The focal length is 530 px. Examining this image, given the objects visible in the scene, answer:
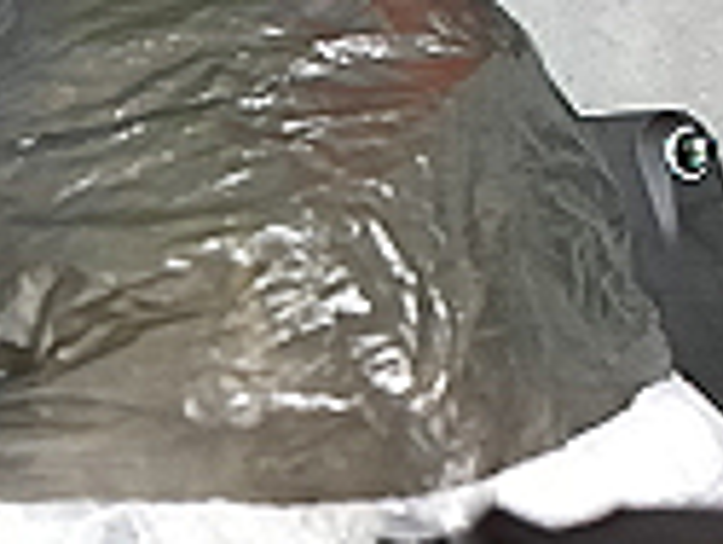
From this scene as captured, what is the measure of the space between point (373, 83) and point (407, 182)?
0.03 meters

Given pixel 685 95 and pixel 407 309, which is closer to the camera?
pixel 407 309

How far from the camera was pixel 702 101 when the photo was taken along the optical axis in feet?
3.31

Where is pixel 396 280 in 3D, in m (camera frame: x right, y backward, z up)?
(0.009, -0.135, -0.002)

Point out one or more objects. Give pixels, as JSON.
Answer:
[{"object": "glossy grey-brown plastic sack", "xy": [199, 274]}]

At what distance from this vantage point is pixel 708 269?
56.8 cm

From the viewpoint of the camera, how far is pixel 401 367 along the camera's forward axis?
0.13 metres

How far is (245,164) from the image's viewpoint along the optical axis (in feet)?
0.46

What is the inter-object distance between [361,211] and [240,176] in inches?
1.32

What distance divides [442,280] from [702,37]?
1.15 metres

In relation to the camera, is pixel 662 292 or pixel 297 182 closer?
pixel 297 182

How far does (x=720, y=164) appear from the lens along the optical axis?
59.5 cm

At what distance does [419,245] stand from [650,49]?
1.05m

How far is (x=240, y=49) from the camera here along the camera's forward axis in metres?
0.15

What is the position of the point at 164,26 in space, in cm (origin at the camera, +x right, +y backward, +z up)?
(-5.8, -15.2, 7.3)

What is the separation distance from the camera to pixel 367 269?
0.440 ft

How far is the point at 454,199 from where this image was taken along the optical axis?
0.15m

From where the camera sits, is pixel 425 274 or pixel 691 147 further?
pixel 691 147
